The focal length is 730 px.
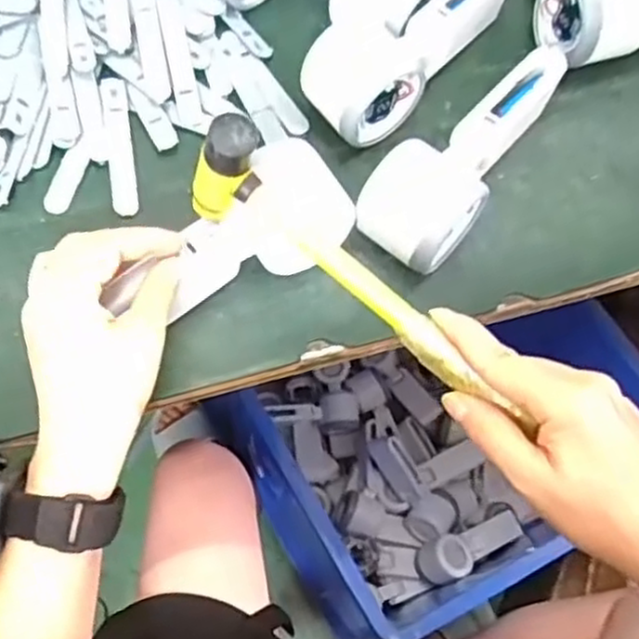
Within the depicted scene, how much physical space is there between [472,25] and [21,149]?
30.1 cm

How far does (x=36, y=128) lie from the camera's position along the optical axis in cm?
45.0

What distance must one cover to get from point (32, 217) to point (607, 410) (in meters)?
0.331

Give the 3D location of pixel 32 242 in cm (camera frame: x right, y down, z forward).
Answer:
(-17.2, -4.5, 42.6)

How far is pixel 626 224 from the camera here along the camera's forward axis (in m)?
0.478

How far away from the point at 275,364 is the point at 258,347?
0.045ft

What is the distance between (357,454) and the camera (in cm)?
106.3

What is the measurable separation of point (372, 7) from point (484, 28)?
0.090 m

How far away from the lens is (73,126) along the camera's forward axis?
455 mm

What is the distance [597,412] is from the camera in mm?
318

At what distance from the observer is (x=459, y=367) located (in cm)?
35.3

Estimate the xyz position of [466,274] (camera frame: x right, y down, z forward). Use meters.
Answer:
(0.086, -0.025, 0.449)

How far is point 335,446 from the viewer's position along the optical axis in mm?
1081

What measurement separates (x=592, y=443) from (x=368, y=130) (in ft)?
0.807

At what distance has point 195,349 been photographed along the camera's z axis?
408mm

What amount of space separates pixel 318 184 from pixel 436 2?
156 mm

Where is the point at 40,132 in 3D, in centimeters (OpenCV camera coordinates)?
(-17.4, -11.5, 45.0)

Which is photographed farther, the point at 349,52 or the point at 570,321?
the point at 570,321

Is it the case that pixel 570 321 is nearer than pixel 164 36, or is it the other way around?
pixel 164 36

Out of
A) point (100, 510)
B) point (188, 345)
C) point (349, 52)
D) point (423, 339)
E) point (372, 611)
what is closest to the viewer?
point (100, 510)

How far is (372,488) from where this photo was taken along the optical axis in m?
1.019

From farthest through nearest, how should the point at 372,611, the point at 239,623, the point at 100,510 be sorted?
the point at 372,611 > the point at 239,623 > the point at 100,510
